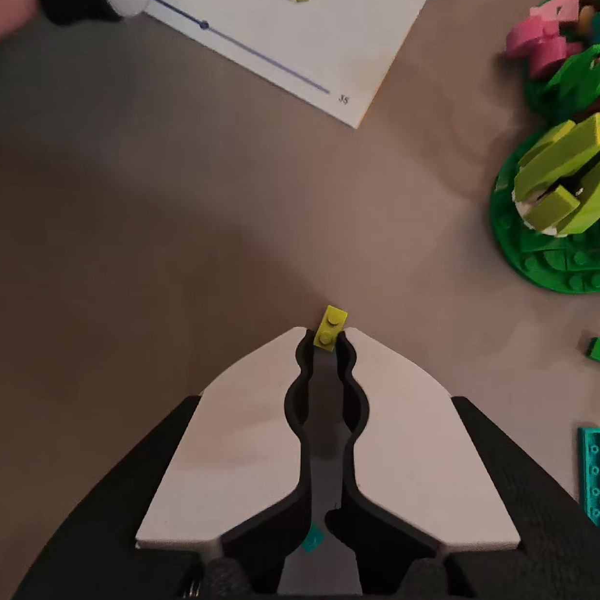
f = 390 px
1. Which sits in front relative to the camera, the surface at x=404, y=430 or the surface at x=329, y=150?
surface at x=404, y=430
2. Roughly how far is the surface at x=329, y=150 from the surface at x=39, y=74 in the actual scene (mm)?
113
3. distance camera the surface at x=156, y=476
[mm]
73
